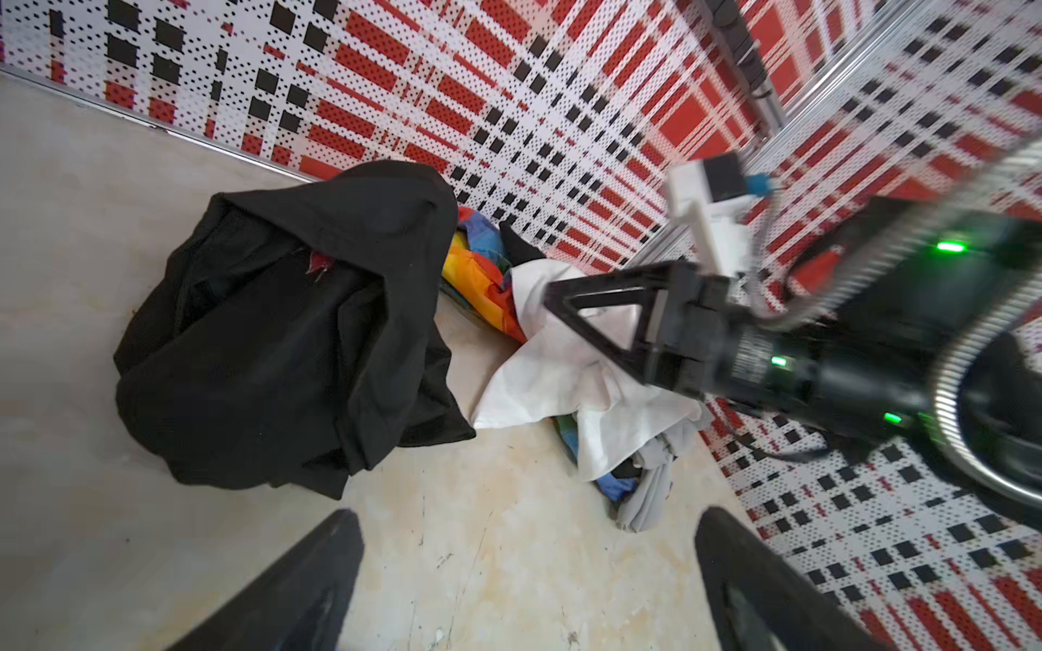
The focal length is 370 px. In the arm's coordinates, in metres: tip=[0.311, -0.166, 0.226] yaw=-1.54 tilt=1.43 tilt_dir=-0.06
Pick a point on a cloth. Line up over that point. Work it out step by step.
Cloth: pixel (283, 338)
Where the gripper would land: below the picture
Gap right in the picture ~ -0.088 m
Gap up in the picture ~ 0.097 m
Picture right, in the arm's axes = (cos(yaw), sin(yaw)) = (cos(-1.54), sin(-1.54)) = (0.031, -1.000)
Picture up, in the arm's axes = (-sin(yaw), cos(yaw)) = (1.000, 0.031)
Move = gap right * picture right + gap up * picture up = -0.088 * (0.031, -1.000) + 0.097 * (1.000, 0.031) = (0.094, 0.091) m
New position = tip + move = (0.311, -0.166) + (0.094, 0.091) = (0.405, -0.075) m
Distance to move = sqrt(0.094**2 + 0.091**2) = 0.131 m
Lined up before the move (within 0.02 m)? 0.131 >= 0.02, so no
